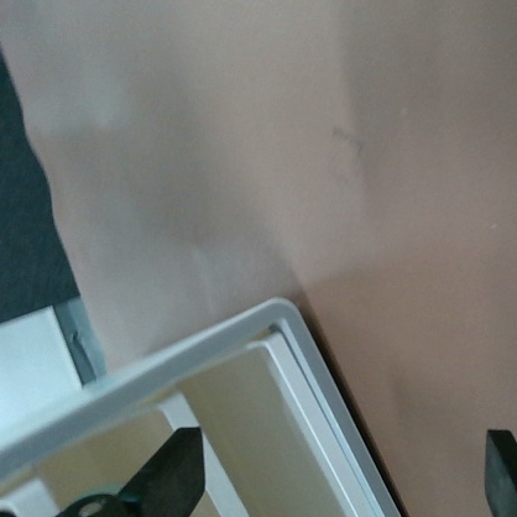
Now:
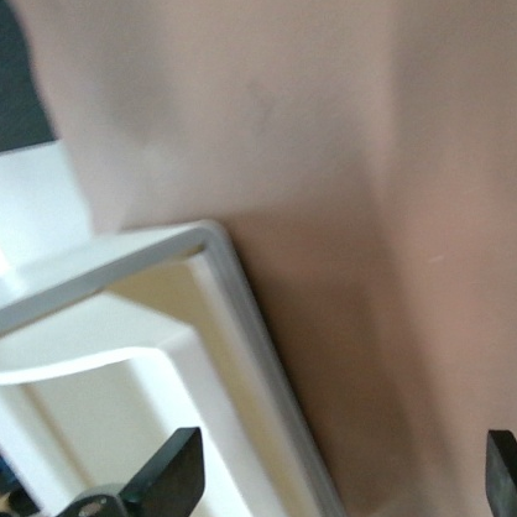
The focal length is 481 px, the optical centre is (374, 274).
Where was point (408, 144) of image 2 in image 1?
out of view
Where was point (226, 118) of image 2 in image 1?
[302, 177]
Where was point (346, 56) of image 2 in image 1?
[463, 58]
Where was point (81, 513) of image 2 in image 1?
on the gripper
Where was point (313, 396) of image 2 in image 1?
[417, 479]
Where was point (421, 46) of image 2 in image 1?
out of view
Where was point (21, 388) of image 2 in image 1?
out of view
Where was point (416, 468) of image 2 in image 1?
out of view
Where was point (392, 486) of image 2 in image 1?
out of view
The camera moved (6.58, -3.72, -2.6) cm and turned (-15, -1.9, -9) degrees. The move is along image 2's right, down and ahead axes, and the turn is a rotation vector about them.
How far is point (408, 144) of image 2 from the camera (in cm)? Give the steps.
Match in image 1: out of view, so can't triangulate
Depth by eye ≈ 17.4 cm
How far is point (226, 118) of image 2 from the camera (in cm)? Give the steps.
Match in image 1: (302, 177)
Lens distortion: small
Without the rotation = (302, 177) rotated by (15, 1.9, 9) degrees = (340, 26)
Parallax in x = 340 - 226 = 114 px
Pixels from centre = 340 - 374 = -34 px
Depth = (focal length × move right - pixels from centre × move ahead) / parallax = (481 × 6.58 - (-34) × (-2.6)) / 114 = (3164.98 - 88.4) / 114 = 3076.58 / 114 = 27.0 cm
